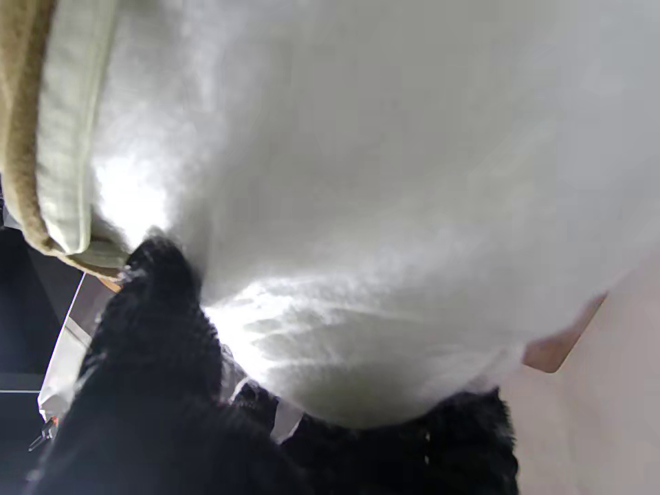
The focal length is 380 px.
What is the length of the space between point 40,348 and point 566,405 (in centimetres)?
423.6

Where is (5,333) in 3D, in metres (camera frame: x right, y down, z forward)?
(-3.021, 0.799, 3.109)

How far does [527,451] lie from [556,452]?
0.026 metres

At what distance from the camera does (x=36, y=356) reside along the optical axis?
317.1 centimetres

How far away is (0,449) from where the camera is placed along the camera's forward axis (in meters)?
2.561

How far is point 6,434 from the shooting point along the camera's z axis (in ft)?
8.621

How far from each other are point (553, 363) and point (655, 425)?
0.090 metres

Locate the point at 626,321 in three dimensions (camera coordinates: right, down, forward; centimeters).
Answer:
(28.9, 7.3, 40.0)

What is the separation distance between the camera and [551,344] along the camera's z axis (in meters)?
0.426

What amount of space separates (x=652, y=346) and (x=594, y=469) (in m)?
0.129

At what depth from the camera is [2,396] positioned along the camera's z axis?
2.716 meters

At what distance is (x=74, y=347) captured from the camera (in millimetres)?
1000

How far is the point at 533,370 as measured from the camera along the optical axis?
1.408 ft

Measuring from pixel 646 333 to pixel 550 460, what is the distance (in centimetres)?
15.5

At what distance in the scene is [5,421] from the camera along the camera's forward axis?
2669mm

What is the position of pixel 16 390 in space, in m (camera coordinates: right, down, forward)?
(-2.654, 1.209, 2.825)

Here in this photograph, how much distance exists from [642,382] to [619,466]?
8.2cm

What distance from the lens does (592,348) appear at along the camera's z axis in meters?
0.408
